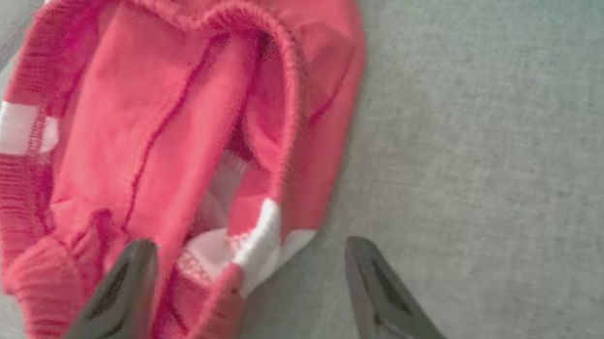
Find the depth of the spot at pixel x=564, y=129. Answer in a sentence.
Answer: The depth of the spot at pixel x=564, y=129 is 15.8 centimetres.
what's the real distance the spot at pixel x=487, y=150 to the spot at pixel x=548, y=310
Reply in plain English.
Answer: Straight-line distance, the spot at pixel x=487, y=150 to the spot at pixel x=548, y=310: 5.5 centimetres.
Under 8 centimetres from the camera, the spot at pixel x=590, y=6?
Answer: no
